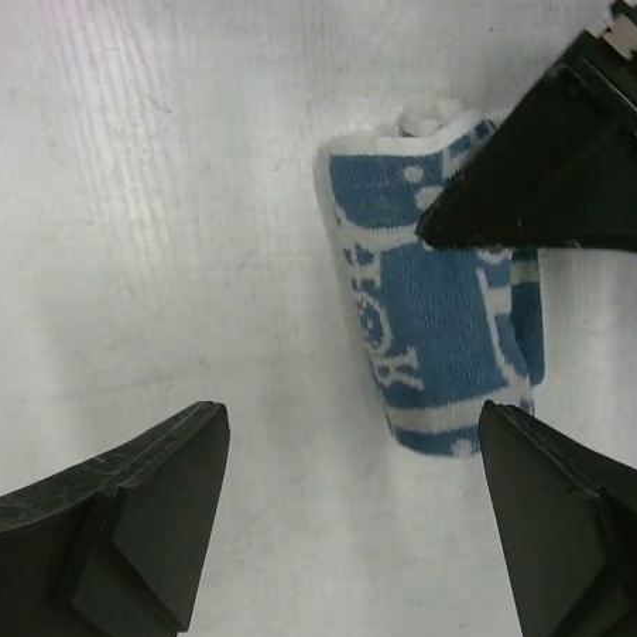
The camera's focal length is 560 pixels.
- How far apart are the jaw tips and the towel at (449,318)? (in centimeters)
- around 7.6 centimeters
